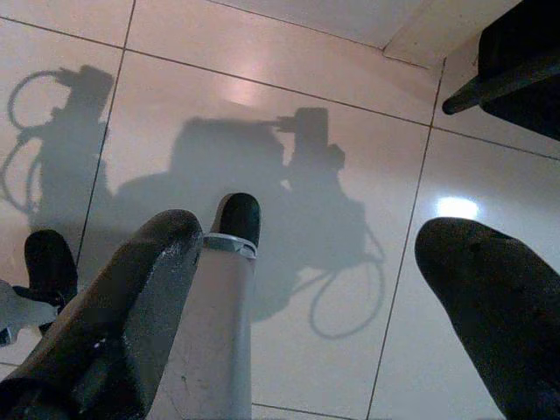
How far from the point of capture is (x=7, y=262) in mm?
599

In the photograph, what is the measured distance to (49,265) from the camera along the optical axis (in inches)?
22.53

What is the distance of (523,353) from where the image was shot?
0.208 ft

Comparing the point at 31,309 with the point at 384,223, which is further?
the point at 384,223

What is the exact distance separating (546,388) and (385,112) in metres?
0.625

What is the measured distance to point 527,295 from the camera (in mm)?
64

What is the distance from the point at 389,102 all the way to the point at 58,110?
56.8 cm

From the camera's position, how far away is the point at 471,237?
0.273ft

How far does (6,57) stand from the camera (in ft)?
1.887

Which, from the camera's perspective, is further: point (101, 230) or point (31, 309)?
point (101, 230)

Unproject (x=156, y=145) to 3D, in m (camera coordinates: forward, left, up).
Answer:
(0.604, 0.214, 0.104)

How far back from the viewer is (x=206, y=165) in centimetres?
61.2

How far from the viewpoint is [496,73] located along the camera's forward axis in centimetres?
54.9

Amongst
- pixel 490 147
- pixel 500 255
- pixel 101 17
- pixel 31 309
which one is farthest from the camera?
pixel 490 147

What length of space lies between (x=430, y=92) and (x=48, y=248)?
714 mm

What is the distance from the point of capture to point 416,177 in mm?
649

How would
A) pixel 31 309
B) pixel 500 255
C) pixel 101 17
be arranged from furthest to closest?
pixel 101 17 > pixel 31 309 > pixel 500 255

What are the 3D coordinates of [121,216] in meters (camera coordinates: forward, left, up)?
(0.610, 0.277, -0.018)

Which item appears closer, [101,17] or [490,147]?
[101,17]

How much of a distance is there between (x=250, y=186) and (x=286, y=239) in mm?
113

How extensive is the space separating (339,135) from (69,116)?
460mm

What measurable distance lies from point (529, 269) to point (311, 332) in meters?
0.625

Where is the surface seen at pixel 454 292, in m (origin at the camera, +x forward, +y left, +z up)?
(0.085, -0.042, -0.021)
